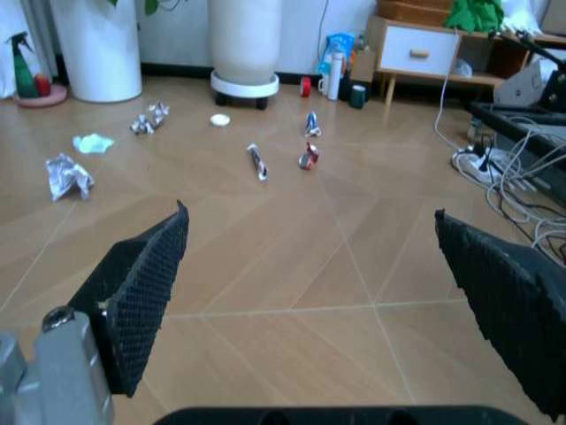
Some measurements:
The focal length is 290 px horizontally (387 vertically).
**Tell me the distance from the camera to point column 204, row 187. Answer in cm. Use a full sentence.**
The z-distance from the camera to point column 204, row 187 is 98.8 cm.

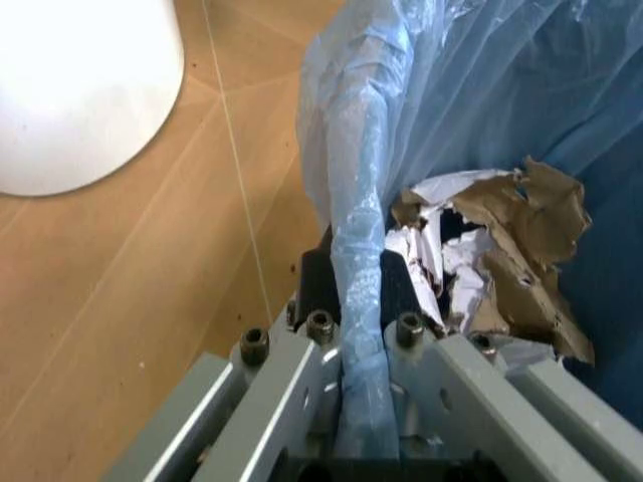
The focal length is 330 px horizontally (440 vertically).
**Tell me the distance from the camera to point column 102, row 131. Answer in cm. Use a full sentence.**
The z-distance from the camera to point column 102, row 131 is 40.8 cm.

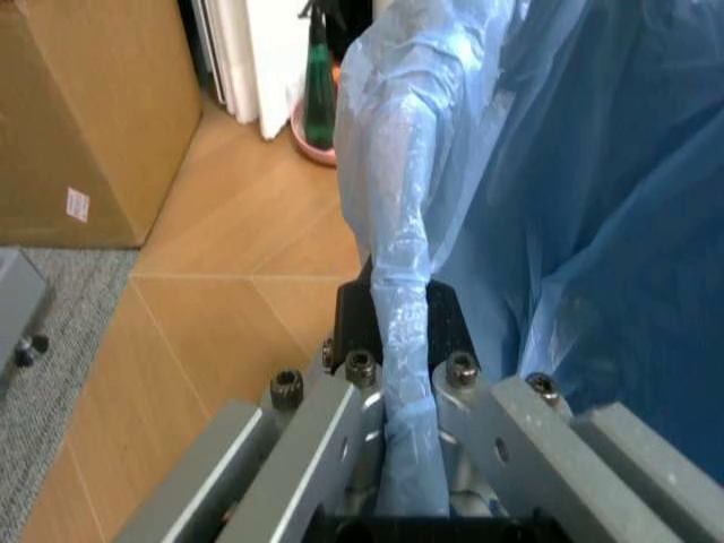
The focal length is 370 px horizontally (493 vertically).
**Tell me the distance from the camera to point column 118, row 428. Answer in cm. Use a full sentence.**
The z-distance from the camera to point column 118, row 428 is 47.1 cm.

